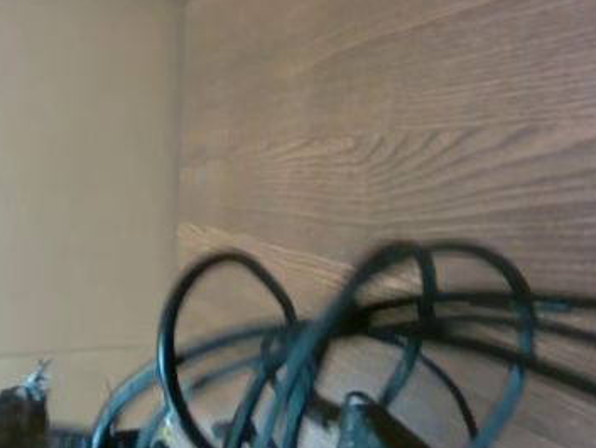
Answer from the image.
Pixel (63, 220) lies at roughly 33.5 inches from the camera.
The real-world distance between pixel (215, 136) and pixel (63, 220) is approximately 11.4 inches.
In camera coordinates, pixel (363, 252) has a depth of 21.1 inches.
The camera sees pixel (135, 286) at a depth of 36.5 inches.
